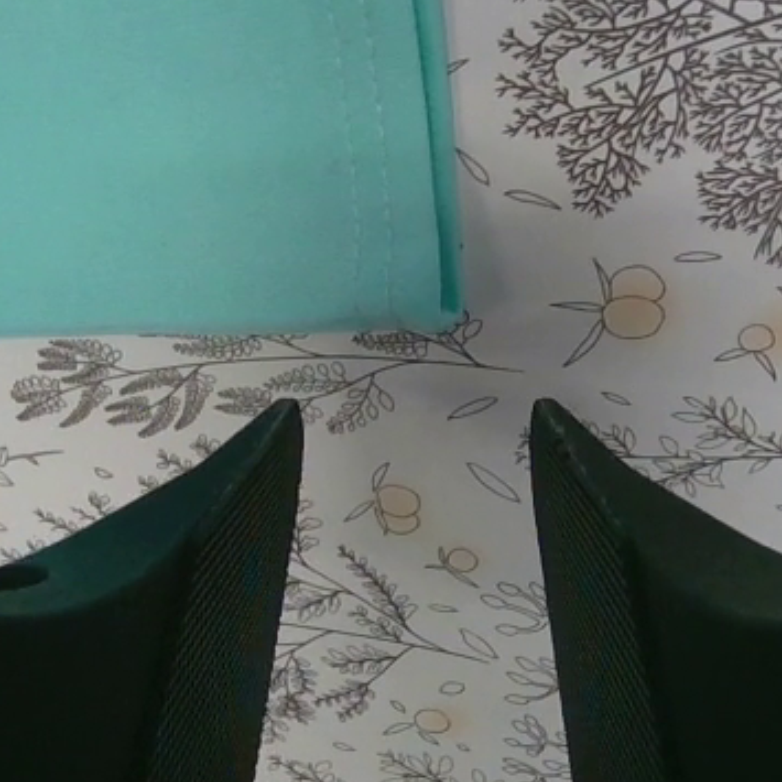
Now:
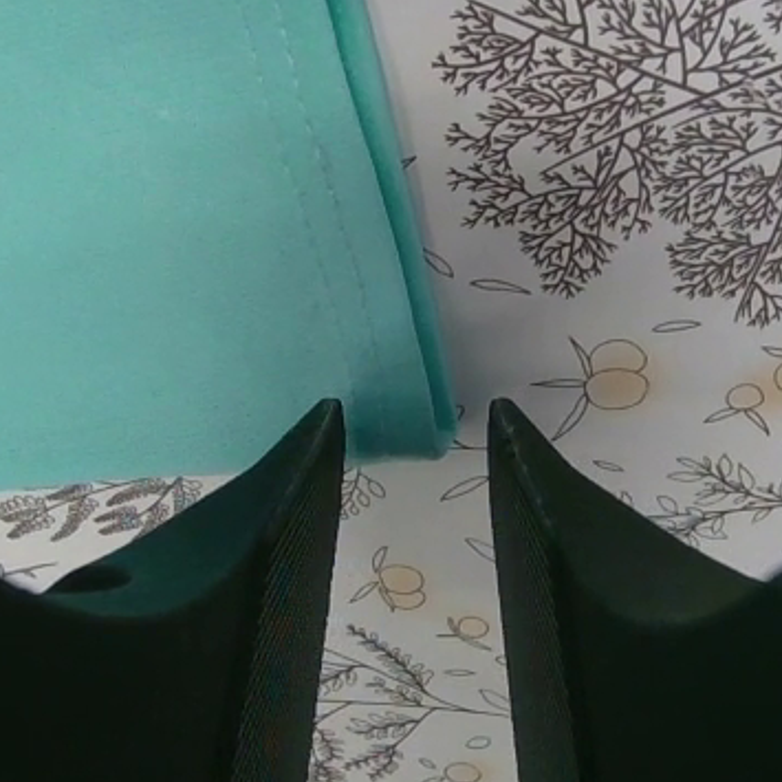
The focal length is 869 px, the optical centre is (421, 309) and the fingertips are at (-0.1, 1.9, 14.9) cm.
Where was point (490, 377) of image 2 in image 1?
[510, 293]
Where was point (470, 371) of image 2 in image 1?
[492, 286]
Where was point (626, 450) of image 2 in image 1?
[635, 383]
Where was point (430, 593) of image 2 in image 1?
[425, 519]
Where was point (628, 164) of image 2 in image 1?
[670, 86]
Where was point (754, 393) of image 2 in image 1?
[765, 334]
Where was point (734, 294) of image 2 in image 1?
[756, 229]
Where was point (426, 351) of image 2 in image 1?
[443, 238]
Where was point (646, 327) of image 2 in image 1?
[668, 255]
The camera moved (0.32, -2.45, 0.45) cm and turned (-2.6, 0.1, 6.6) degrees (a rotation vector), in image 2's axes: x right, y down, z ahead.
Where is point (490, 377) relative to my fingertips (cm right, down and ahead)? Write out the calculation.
In image 1: (510, 293)
Lens distortion: small
Without the rotation = (510, 293) rotated by (2.6, -0.1, -6.6) degrees = (504, 244)
Disparity in y = 244 − 377 = -133 px
Pixels from centre = 244 − 309 = -65 px
Depth = (focal length × move down − pixels from centre × move ahead) ÷ disparity = (869 × (-2.45) − (-65) × 0.45) ÷ (-133) = (-2129.05 − (-29.25)) ÷ (-133) = -2099.8 ÷ (-133) = 15.8 cm
Right of the camera = (x − centre x) × depth ÷ focal length = (490 − 421) × 15.8 ÷ 869 = 1.3 cm
Down from the camera = (y − centre y) × depth ÷ focal length = (377 − 309) × 15.8 ÷ 869 = 1.2 cm
Offset = (right, down, depth) − fingertips = (1.3, 1.2, 15.8) − (-0.1, 1.9, 14.9) = (1.4, -0.7, 0.9) cm
Between the fingers? maybe
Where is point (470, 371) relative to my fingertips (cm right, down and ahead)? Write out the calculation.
In image 1: (492, 286)
Lens distortion: small
Without the rotation = (492, 286) rotated by (2.6, -0.1, -6.6) degrees = (485, 239)
Disparity in y = 239 − 371 = -132 px
Pixels from centre = 239 − 309 = -70 px
Depth = (focal length × move down − pixels from centre × move ahead) ÷ disparity = (869 × (-2.45) − (-70) × 0.45) ÷ (-132) = (-2129.05 − (-31.5)) ÷ (-132) = -2097.55 ÷ (-132) = 15.9 cm
Right of the camera = (x − centre x) × depth ÷ focal length = (470 − 421) × 15.9 ÷ 869 = 0.9 cm
Down from the camera = (y − centre y) × depth ÷ focal length = (371 − 309) × 15.9 ÷ 869 = 1.1 cm
Offset = (right, down, depth) − fingertips = (0.9, 1.1, 15.9) − (-0.1, 1.9, 14.9) = (1.0, -0.8, 1.0) cm
Between the fingers? maybe
